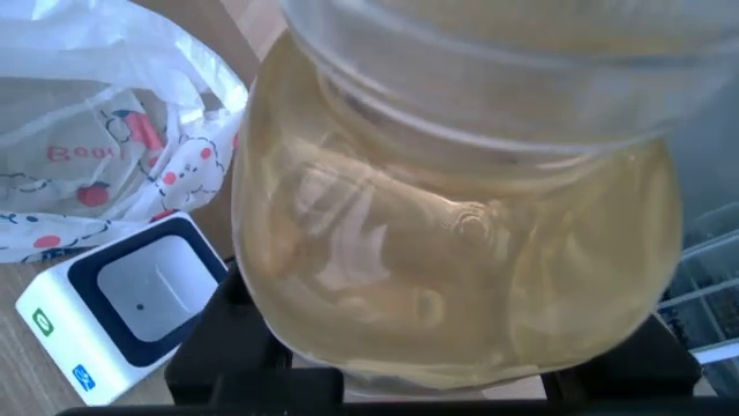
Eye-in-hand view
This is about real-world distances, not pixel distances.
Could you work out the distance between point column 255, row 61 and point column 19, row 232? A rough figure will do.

It's about 31 cm.

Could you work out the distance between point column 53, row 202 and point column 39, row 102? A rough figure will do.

It's about 10 cm.

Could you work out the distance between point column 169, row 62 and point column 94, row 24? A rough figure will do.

It's about 7 cm.

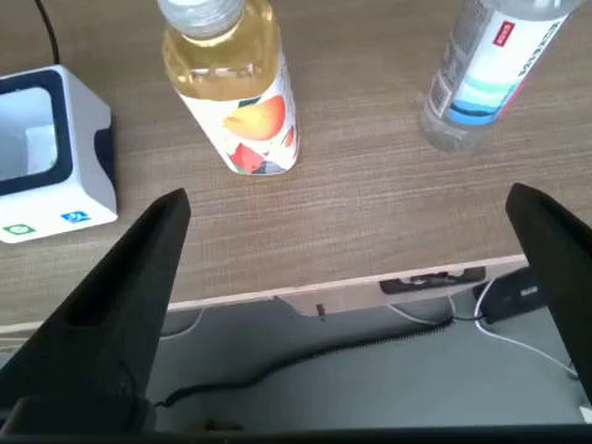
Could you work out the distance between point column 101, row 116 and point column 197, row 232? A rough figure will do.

It's about 15 cm.

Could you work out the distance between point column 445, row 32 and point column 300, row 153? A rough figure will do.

It's about 20 cm.

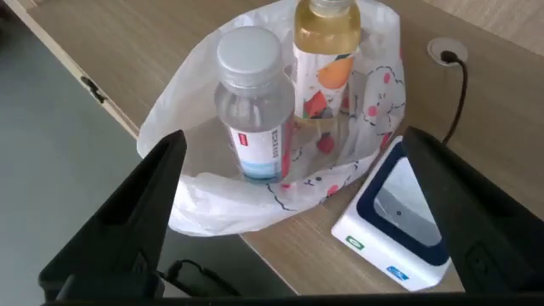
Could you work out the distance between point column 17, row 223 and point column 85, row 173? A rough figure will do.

It's about 23 cm.

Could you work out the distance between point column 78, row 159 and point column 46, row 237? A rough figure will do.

It's about 26 cm.

